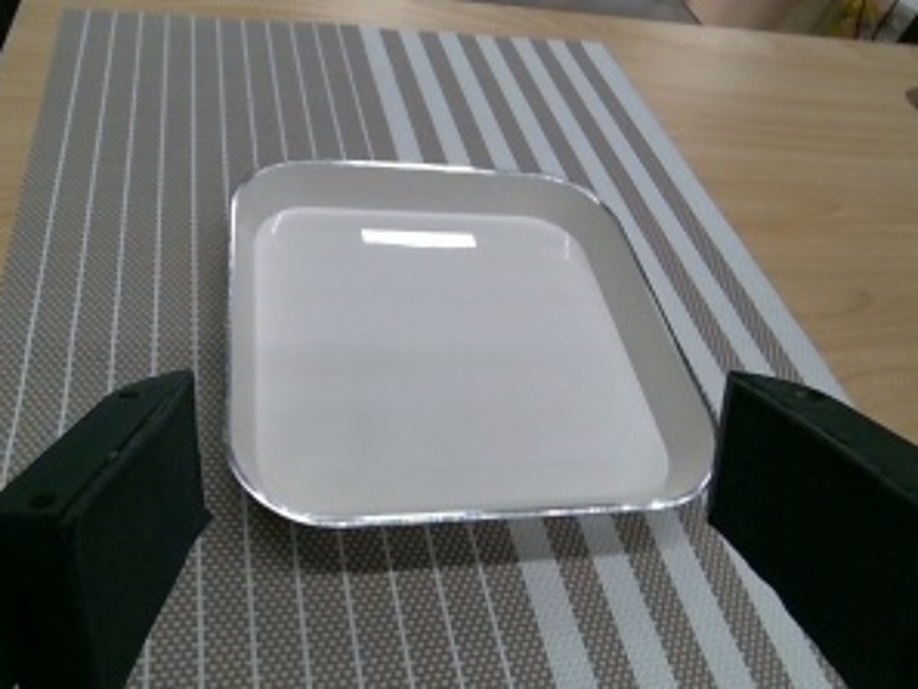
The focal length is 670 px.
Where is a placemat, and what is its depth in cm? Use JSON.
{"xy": [561, 625], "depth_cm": 18.3}
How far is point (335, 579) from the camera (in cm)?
18.1
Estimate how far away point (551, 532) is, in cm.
20.0
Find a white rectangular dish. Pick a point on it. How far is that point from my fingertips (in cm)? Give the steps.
Where the fingertips would meet: pixel (456, 415), depth ≈ 11.4 cm
White rectangular dish: pixel (459, 384), depth ≈ 22.7 cm
Ahead = object depth − fingertip depth = 22.7 − 11.4 = 11.3 cm
Right of the fingertips ≈ 1.1 cm
Down from the fingertips ≈ -0.3 cm
Distance = √(ahead² + right² + down²) = √(11.3² + 1.1² + (-0.3)²) = 11.4 cm
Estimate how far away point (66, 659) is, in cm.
6.7
